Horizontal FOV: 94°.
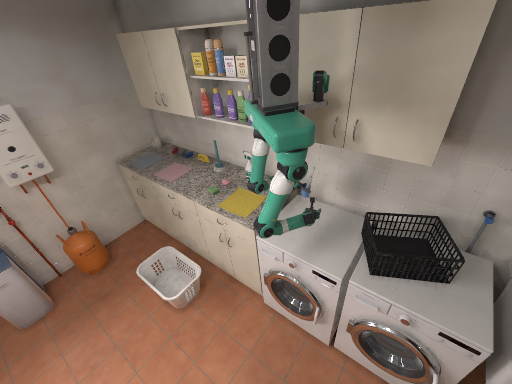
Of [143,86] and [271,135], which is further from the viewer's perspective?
[143,86]

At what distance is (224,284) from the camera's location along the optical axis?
2.32 meters

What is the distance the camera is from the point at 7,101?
1.90 meters

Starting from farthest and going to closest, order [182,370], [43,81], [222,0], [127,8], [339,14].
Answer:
[127,8] > [43,81] > [182,370] > [222,0] > [339,14]

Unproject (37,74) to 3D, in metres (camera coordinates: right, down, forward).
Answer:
(-1.810, -0.973, 1.987)

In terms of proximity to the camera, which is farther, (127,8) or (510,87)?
(127,8)

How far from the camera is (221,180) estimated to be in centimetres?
216.1

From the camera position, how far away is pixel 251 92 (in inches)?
38.02

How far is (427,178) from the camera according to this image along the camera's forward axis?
4.515 feet

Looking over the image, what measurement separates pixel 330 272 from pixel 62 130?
8.518 feet

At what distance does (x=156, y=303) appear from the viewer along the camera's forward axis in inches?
87.26

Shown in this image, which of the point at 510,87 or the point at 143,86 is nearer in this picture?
the point at 510,87

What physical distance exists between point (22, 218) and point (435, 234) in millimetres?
3273

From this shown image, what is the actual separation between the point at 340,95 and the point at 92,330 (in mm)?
2617

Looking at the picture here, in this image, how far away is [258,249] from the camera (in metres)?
1.70

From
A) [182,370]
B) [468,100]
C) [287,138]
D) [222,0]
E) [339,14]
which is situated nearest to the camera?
[287,138]

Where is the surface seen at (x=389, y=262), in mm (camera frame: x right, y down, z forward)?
(687, 363, 1234)

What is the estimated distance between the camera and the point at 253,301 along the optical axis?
2153 mm

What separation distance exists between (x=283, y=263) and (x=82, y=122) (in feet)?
7.60

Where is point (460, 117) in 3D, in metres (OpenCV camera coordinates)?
(0.982, -0.358, 1.152)

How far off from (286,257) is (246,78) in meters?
1.15

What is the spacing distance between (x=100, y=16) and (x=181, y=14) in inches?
37.28

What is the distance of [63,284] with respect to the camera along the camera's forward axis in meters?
2.48
